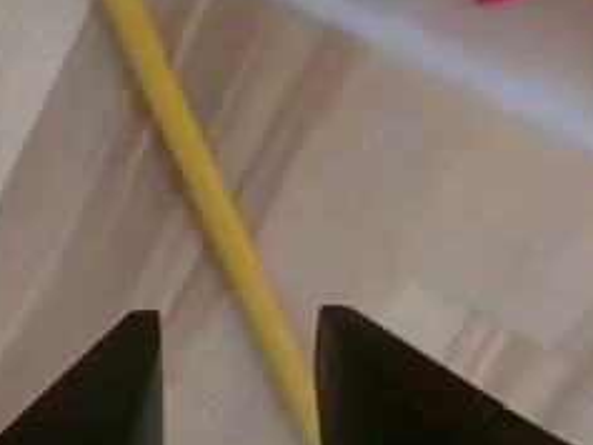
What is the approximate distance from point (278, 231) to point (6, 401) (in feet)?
0.238

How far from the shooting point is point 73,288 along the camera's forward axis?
173 mm

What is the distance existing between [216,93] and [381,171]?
40 mm

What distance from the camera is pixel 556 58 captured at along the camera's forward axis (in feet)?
0.581

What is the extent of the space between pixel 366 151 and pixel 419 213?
19mm

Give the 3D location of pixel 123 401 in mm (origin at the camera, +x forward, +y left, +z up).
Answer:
(74, 16, -17)

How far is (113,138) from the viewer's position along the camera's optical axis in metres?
0.166

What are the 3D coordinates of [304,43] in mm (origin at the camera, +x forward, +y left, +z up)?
(169, -1, 37)

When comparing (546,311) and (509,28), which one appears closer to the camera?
(509,28)

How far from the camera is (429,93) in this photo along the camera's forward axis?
6.96 inches

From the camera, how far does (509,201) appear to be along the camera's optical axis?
187 mm

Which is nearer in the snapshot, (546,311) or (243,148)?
(243,148)

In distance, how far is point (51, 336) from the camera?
0.175m

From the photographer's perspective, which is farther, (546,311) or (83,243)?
(546,311)

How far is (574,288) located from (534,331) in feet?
0.043

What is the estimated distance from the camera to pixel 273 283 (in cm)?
18.1

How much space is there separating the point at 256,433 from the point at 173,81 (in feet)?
0.275

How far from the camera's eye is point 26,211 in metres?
0.167

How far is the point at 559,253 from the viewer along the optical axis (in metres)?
0.193

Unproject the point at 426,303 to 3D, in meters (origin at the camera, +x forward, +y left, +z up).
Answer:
(0.190, -0.028, -0.018)

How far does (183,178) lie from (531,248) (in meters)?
0.079
